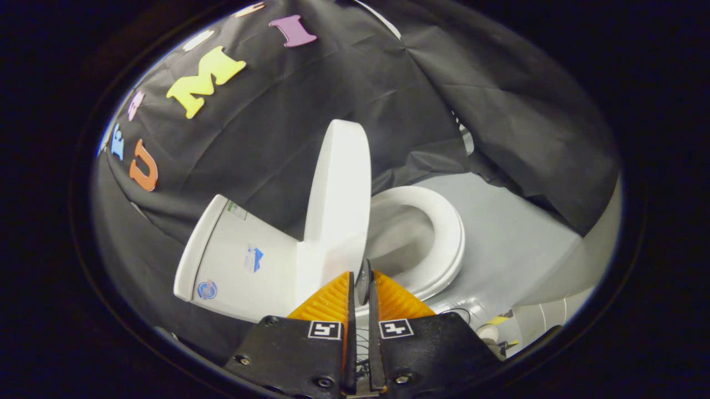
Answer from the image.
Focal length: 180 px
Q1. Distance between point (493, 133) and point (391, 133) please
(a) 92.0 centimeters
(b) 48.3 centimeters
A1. (b) 48.3 centimeters

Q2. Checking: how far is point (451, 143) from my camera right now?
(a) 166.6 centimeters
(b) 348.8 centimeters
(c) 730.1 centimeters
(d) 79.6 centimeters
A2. (d) 79.6 centimeters

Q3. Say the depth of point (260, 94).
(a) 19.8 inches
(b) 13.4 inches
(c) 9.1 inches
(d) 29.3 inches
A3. (a) 19.8 inches

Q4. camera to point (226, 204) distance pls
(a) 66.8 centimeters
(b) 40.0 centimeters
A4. (b) 40.0 centimeters

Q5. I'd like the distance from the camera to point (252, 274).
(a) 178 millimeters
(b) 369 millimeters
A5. (b) 369 millimeters

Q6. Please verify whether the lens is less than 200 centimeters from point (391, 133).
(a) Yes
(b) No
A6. (a) Yes

